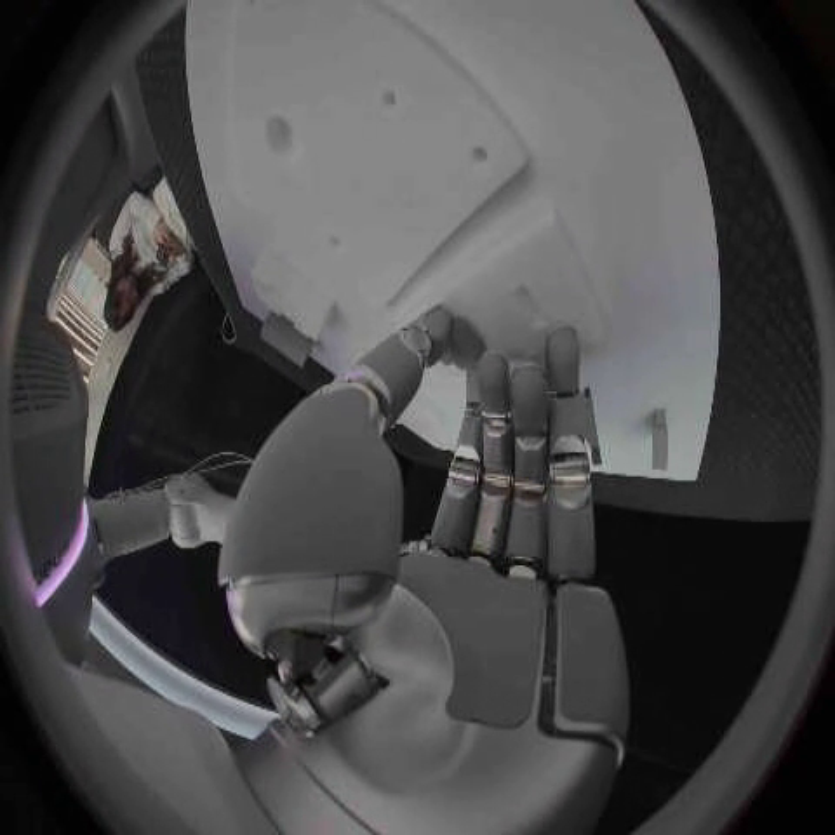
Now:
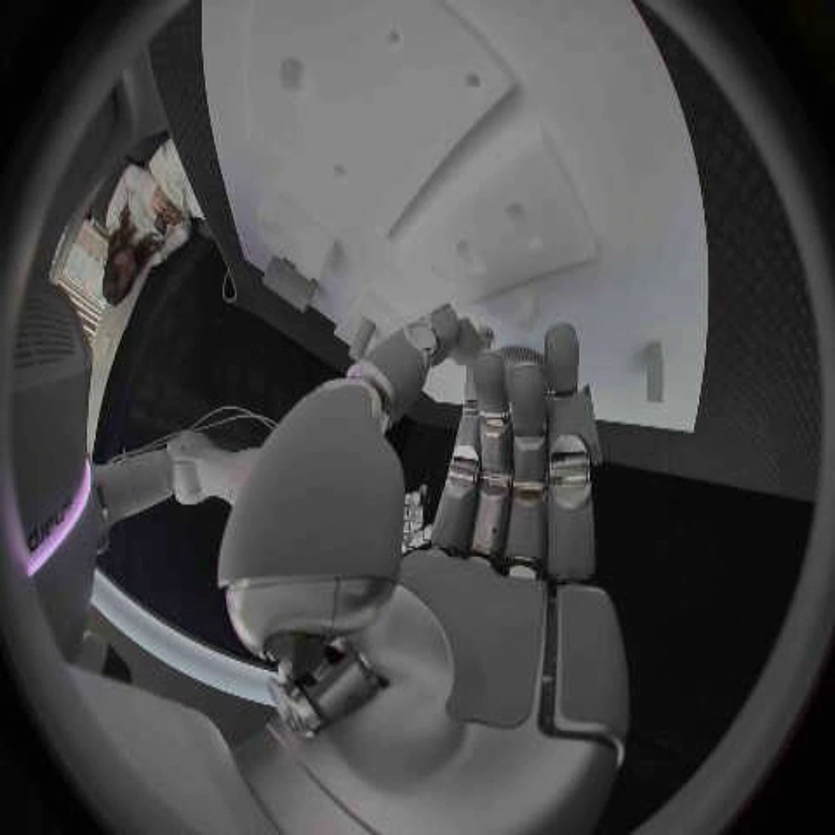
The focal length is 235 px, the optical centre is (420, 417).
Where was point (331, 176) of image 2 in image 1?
[327, 244]
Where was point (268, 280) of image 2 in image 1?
[266, 335]
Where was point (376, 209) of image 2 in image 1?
[375, 281]
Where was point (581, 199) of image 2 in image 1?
[593, 278]
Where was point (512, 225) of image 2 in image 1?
[518, 305]
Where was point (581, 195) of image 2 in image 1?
[593, 274]
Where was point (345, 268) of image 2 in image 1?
[343, 330]
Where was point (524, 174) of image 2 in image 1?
[534, 256]
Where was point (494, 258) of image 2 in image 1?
[499, 335]
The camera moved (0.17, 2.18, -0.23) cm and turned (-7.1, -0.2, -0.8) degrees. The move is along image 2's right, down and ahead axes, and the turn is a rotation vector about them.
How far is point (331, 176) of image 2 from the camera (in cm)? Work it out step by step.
In image 1: (327, 244)
Lens distortion: too large to triangulate
Depth ≈ 10.5 cm
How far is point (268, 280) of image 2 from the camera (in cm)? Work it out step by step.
In image 1: (266, 335)
Lens distortion: too large to triangulate
Depth ≈ 21.1 cm
